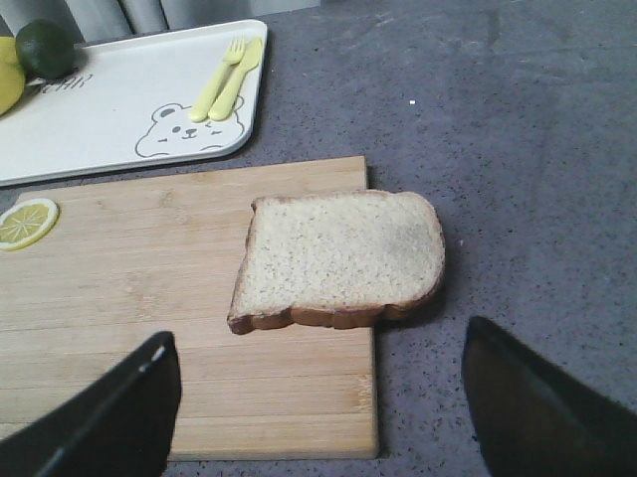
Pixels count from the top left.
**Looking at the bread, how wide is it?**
About 13.6 cm.

